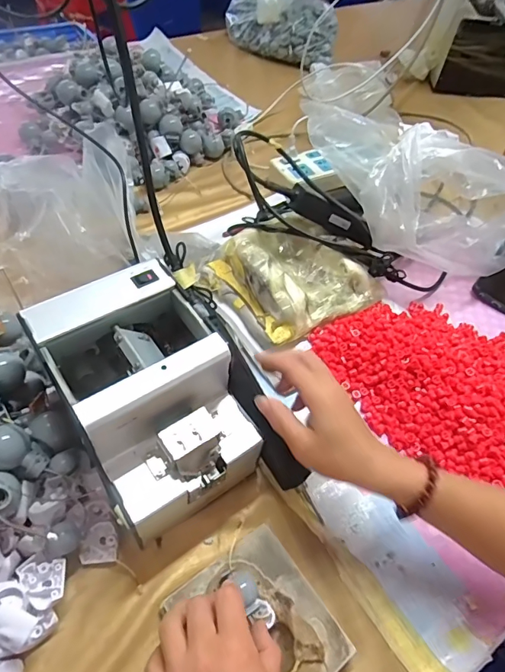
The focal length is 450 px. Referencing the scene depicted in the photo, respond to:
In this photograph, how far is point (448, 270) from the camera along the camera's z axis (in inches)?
24.56

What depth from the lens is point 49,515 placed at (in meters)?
0.38

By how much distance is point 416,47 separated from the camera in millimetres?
1167

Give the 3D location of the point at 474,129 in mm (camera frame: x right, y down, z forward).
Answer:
(508, -474, 1029)

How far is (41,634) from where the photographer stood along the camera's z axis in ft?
1.15

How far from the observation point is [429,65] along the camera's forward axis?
1.19 m

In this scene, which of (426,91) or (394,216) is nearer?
(394,216)

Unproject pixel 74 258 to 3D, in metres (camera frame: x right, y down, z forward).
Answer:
(-0.205, -0.089, 0.518)

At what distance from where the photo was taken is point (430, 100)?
1.11 meters

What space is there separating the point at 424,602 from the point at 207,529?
0.661ft

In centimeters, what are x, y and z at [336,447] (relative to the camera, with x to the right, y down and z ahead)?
(6.3, 8.5, 34.2)

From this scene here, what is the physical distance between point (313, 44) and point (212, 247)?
84.8 centimetres

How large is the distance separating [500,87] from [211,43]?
0.77 meters

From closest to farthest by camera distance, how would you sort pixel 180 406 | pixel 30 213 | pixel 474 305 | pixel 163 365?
1. pixel 163 365
2. pixel 180 406
3. pixel 30 213
4. pixel 474 305

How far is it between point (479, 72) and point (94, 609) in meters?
1.38

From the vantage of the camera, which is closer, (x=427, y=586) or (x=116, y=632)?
(x=116, y=632)

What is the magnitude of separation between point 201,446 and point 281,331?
0.670ft

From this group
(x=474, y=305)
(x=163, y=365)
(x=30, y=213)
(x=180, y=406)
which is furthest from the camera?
(x=474, y=305)

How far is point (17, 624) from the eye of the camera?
32.4 cm

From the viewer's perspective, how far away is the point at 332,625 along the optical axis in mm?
356

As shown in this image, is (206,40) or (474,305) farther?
(206,40)

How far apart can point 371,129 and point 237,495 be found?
1.688 feet

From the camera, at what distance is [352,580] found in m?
0.40
